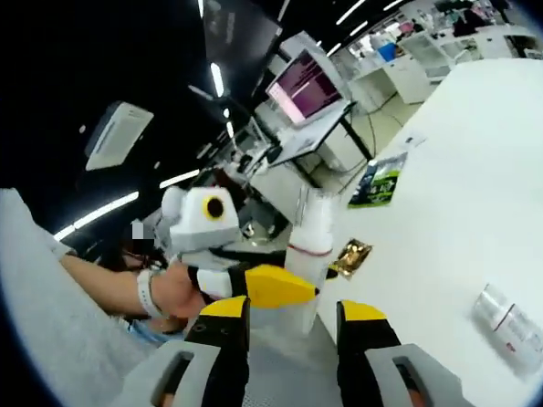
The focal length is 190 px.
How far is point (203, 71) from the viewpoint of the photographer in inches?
102.04

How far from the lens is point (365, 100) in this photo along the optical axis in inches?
111.95

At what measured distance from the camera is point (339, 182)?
2.00 m

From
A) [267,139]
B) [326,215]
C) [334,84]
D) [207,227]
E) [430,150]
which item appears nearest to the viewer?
[326,215]

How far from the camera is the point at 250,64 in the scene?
1.951 ft

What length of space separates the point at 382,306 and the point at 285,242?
1.91 meters

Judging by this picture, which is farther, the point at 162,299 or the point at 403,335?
the point at 162,299

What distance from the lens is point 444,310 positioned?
114 millimetres

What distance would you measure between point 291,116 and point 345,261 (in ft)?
2.28

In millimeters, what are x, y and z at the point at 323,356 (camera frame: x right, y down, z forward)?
(63, 200, 188)

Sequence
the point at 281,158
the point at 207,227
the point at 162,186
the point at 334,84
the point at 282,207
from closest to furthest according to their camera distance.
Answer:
the point at 207,227, the point at 334,84, the point at 281,158, the point at 282,207, the point at 162,186

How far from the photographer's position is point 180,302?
19.5cm

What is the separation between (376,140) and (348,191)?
2193mm

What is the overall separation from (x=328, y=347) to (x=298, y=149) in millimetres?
520

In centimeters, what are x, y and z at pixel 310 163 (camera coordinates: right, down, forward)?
(58.1, -60.0, 282.1)

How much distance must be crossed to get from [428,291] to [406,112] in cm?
282.2

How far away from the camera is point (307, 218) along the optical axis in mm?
123

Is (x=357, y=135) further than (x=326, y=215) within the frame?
Yes

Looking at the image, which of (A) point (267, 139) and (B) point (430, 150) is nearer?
(B) point (430, 150)

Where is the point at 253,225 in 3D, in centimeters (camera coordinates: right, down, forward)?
(-23.0, 27.9, 240.9)

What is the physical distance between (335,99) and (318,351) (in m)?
0.67

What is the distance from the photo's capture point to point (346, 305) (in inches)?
3.50

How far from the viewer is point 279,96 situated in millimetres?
741
